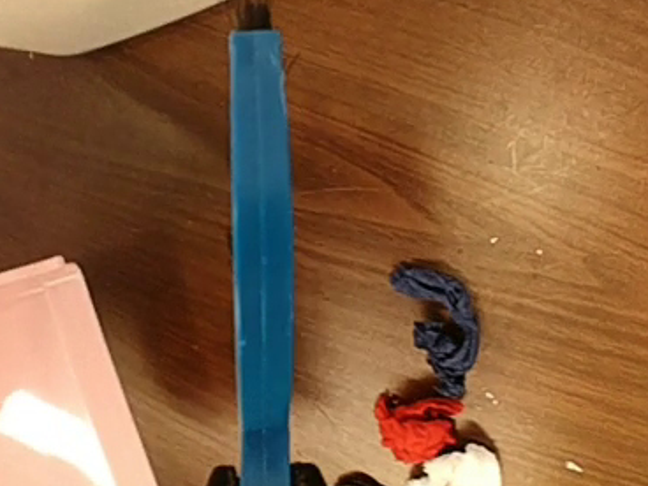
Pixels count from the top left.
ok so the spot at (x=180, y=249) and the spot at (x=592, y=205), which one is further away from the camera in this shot The spot at (x=180, y=249)
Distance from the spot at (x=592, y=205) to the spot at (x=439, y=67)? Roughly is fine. 10cm
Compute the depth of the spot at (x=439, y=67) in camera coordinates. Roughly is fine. 27cm
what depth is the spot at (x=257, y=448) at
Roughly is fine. 8cm
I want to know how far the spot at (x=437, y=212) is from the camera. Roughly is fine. 28cm
